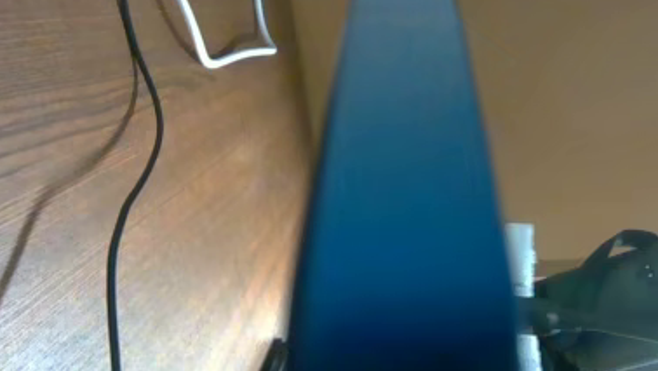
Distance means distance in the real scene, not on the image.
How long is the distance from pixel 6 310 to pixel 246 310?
0.323 metres

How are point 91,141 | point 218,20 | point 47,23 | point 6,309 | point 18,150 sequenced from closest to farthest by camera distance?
point 6,309, point 18,150, point 47,23, point 91,141, point 218,20

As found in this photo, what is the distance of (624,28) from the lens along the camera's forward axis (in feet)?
2.560

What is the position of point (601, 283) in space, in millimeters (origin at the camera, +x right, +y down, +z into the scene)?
(136, 48, 264)

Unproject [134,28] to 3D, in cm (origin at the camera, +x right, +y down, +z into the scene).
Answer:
(-14.2, -11.6, 45.3)

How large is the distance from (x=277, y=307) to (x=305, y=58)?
0.408 m

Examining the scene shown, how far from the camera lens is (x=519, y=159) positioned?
869mm

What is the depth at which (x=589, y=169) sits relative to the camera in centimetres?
85.1

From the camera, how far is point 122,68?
43.1 centimetres

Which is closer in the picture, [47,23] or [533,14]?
[47,23]

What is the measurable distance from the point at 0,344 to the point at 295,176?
0.550 m

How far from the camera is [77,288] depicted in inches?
14.08

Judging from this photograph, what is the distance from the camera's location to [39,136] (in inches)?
13.50

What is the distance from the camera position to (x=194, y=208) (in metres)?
0.517

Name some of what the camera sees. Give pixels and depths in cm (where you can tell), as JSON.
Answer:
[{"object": "brown board", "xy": [634, 67], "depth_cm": 79.2}, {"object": "phone", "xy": [399, 204]}]

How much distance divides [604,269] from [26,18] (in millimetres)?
341

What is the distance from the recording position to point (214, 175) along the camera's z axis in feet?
1.866

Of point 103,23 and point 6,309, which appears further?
point 103,23
